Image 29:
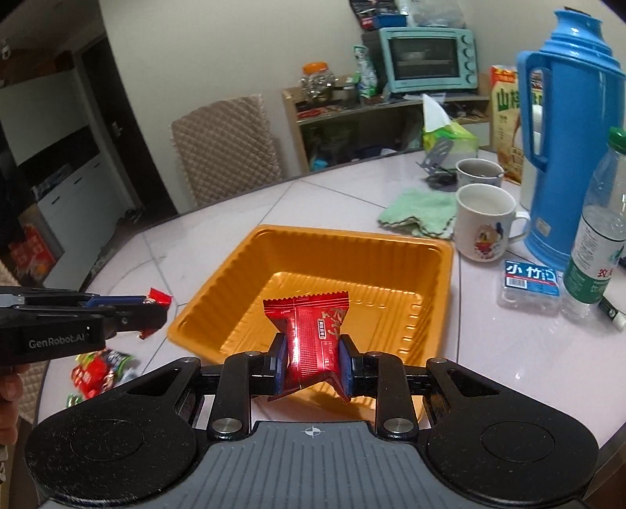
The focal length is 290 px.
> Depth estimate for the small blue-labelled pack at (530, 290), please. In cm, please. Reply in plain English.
From the lens, the small blue-labelled pack at (530, 290) is about 26.7 centimeters away.
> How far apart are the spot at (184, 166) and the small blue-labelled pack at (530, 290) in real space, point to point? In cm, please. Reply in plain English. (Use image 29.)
The direct distance between the spot at (184, 166) and the small blue-labelled pack at (530, 290) works out to 128.9 centimeters.
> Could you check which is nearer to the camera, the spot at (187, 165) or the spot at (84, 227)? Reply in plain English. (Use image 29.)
Of the spot at (187, 165) and the spot at (84, 227), the shallower in depth is the spot at (187, 165).
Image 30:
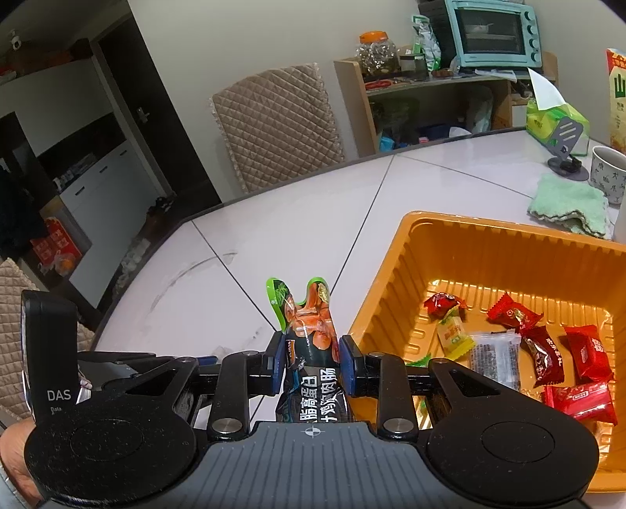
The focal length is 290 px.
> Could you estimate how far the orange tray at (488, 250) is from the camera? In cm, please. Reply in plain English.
From where the picture was taken, the orange tray at (488, 250) is about 23.9 centimeters away.
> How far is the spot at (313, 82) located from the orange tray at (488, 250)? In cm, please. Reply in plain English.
The estimated distance from the orange tray at (488, 250) to the spot at (313, 82) is 94.5 centimeters.
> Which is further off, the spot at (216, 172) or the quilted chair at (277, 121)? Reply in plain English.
For the spot at (216, 172) versus the quilted chair at (277, 121), the deeper object is the spot at (216, 172).
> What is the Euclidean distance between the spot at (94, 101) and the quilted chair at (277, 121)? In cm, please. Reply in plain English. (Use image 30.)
distance from the spot at (94, 101) to the quilted chair at (277, 121) is roughly 235.8 centimeters
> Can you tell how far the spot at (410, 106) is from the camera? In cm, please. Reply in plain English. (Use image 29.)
The distance from the camera to the spot at (410, 106) comes out to 113.5 centimeters.
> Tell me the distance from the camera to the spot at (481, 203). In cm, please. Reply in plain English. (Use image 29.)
The distance between the lens and the spot at (481, 203) is 35.1 centimeters.
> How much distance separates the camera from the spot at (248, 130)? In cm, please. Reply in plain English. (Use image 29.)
The distance from the camera to the spot at (248, 130) comes out to 110.6 centimeters.
